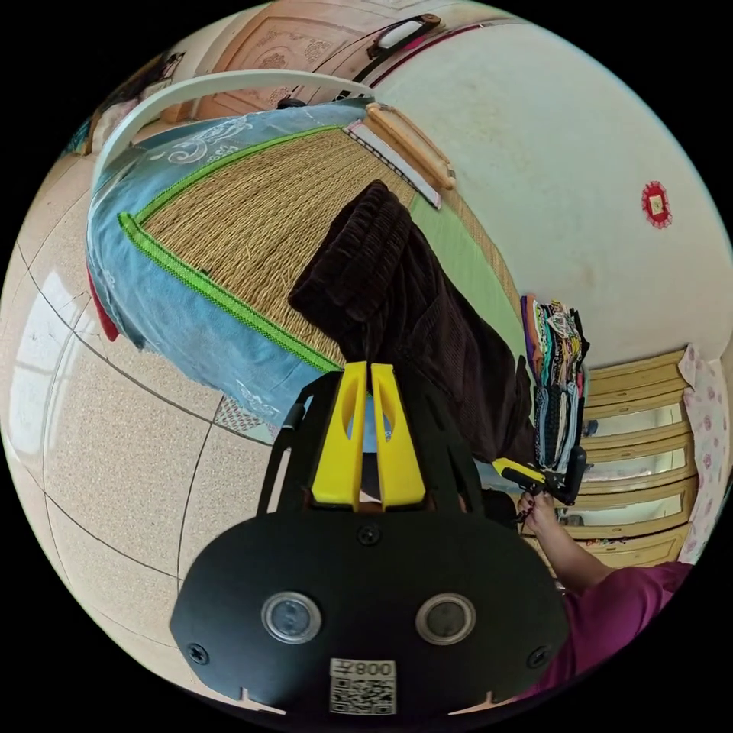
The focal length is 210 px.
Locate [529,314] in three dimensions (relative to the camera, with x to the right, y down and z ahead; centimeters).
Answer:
(91.8, -33.2, 99.7)

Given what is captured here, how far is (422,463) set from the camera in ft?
0.23

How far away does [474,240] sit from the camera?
2.187ft

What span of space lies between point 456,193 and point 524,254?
49.4 centimetres

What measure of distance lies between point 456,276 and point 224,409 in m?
0.77

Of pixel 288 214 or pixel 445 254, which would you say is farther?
pixel 445 254

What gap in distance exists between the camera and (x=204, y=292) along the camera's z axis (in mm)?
141

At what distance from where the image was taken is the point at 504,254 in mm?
903

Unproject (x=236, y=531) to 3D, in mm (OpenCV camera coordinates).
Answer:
(-38, 45, 44)

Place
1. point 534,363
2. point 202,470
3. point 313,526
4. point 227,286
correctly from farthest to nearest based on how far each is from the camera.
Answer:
point 534,363, point 202,470, point 227,286, point 313,526

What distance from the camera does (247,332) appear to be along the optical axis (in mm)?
175

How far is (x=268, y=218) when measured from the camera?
0.612 ft

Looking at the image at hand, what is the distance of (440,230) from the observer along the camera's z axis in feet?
1.57

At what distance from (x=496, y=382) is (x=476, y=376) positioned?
0.10 metres

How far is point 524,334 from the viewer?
992 mm

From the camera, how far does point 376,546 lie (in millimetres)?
44

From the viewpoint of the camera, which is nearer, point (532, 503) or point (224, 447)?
point (532, 503)

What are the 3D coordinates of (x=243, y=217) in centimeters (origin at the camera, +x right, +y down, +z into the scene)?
(-13.2, -16.3, 16.7)

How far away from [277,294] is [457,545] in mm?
220

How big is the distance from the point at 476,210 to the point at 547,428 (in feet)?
3.65

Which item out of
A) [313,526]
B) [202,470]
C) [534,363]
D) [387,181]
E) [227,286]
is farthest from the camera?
[534,363]

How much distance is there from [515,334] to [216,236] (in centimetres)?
106.7

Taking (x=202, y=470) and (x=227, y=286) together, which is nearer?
(x=227, y=286)
